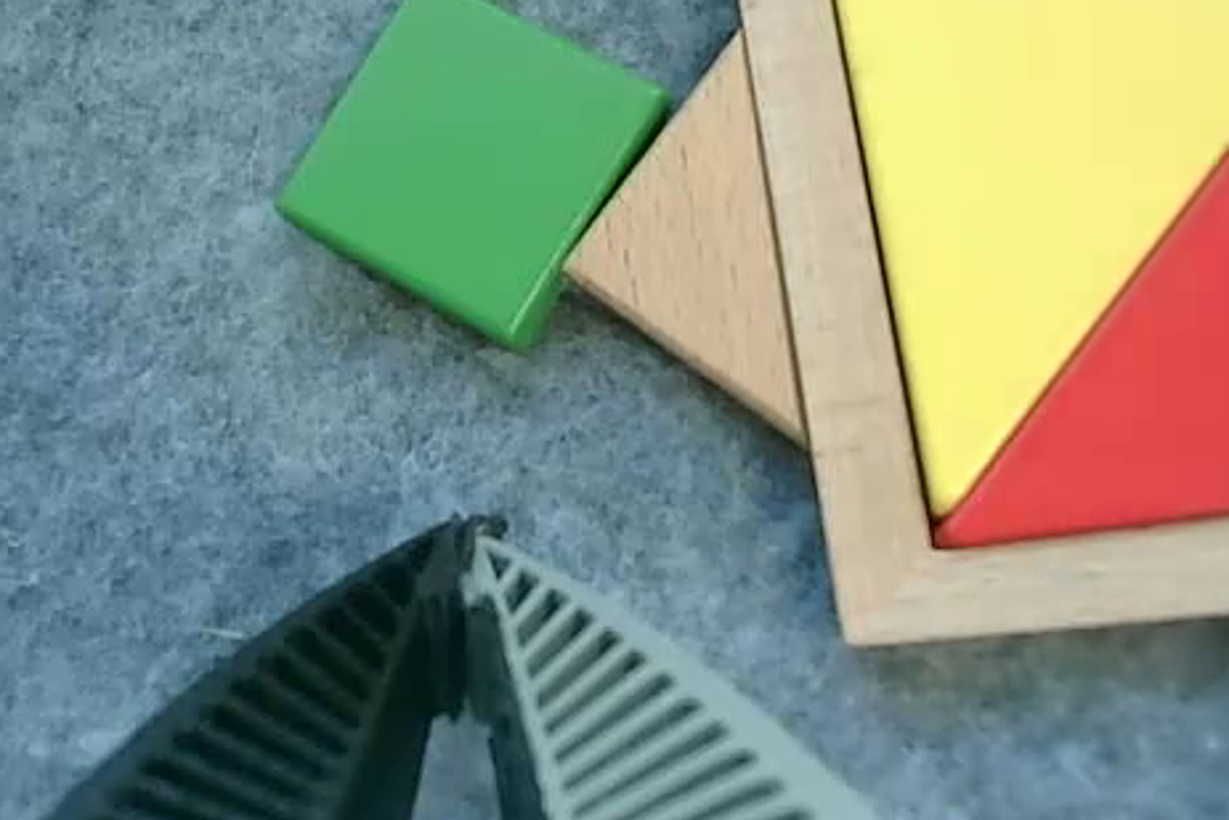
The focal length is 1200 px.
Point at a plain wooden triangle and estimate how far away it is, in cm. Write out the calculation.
Position in the image: (707, 261)
Edges: (566, 270), (773, 238)
Apparent size = sqrt((773 - 566)**2 + (270 - 238)**2) = 209 px
Actual size ~ 2.4 cm
Distance from the camera = focal length * actual size / apparent size = 1200 * 2.4 / 209 = 13.8 cm
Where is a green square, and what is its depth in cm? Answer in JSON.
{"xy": [471, 160], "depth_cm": 14.5}
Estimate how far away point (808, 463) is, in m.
0.140
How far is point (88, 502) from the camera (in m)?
0.162
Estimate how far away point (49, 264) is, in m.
0.171
